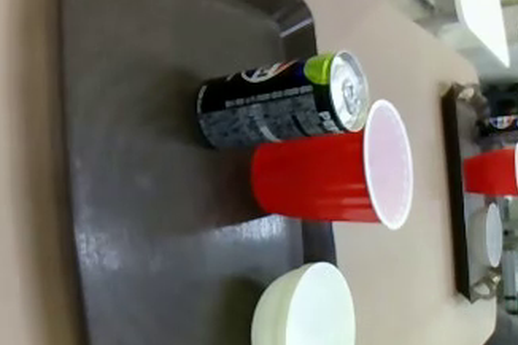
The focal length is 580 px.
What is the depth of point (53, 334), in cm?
31.1
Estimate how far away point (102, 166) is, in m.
0.35
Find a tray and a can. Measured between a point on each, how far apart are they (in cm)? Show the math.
Tray: pixel (180, 253), depth ≈ 40.1 cm
Can: pixel (318, 94), depth ≈ 34.9 cm
Difference across the image ≈ 13.7 cm
Depth difference = 40.1 - 34.9 = 5.2 cm
Total distance = √(difference across the image² + depth difference²) = √(13.7² + 5.2²) = 14.7 cm
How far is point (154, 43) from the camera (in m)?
0.38
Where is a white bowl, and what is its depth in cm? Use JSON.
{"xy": [304, 320], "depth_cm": 42.2}
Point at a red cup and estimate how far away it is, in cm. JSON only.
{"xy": [347, 177], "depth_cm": 40.2}
